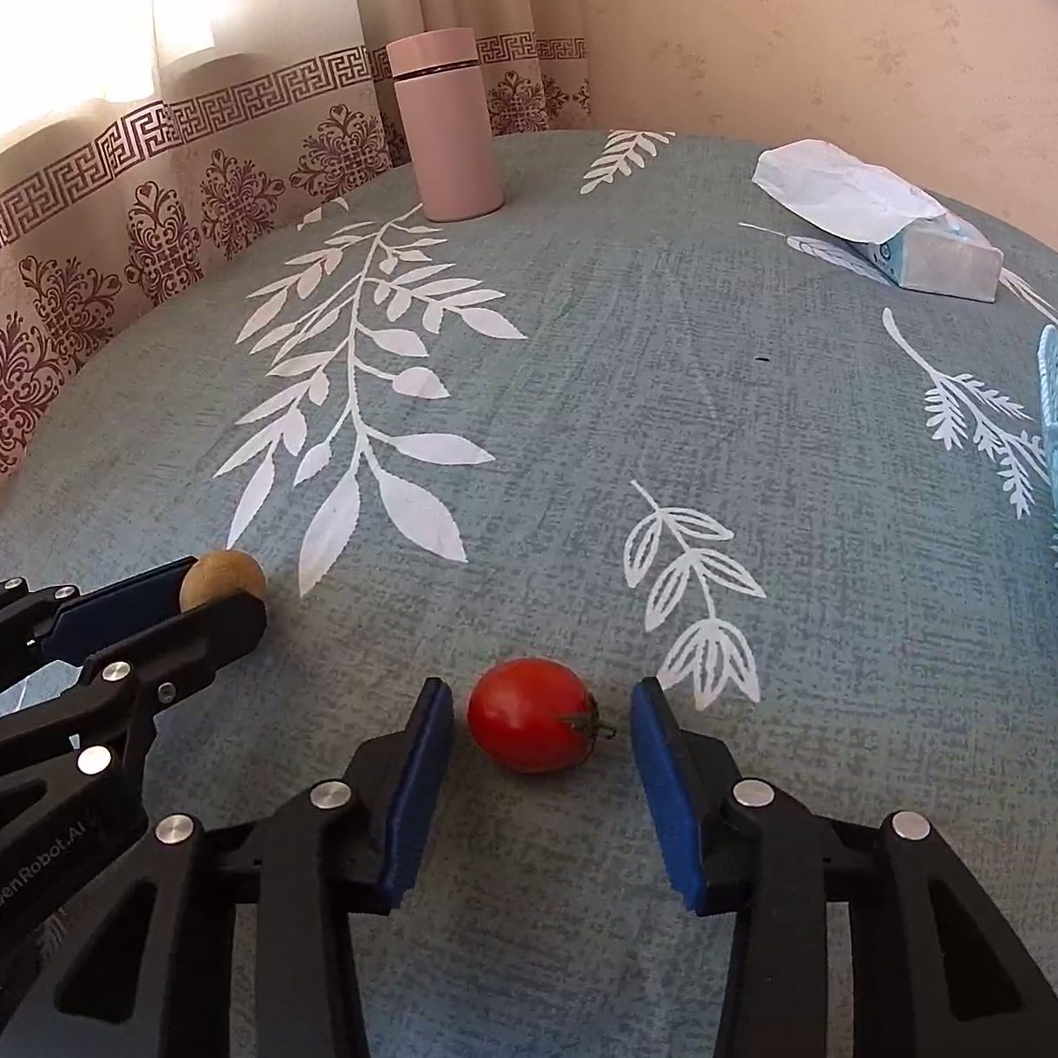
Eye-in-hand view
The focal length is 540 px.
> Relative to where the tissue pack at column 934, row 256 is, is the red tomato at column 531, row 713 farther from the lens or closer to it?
Closer
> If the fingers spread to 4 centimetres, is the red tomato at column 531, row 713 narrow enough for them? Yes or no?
Yes
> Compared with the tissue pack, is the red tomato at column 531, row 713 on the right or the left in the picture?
Left
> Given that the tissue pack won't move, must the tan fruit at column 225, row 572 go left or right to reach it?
Right
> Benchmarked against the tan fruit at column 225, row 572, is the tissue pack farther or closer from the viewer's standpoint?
Farther
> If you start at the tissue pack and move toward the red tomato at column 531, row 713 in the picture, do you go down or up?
Down
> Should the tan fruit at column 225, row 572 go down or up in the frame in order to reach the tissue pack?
Up
